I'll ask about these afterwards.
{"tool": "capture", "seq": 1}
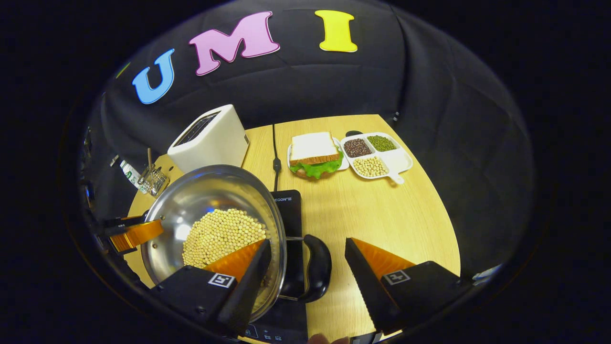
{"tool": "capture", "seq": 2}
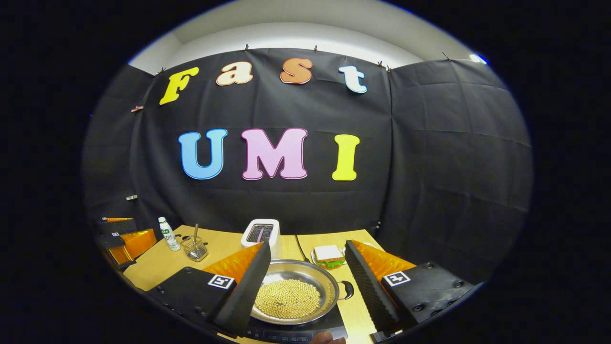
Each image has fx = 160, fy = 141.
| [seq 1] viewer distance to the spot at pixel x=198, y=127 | 31.1 centimetres |
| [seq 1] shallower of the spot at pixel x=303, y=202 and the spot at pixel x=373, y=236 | the spot at pixel x=373, y=236 |
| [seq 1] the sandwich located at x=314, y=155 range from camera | 32.2 centimetres |
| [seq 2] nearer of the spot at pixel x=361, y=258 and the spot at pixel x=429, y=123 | the spot at pixel x=361, y=258 |
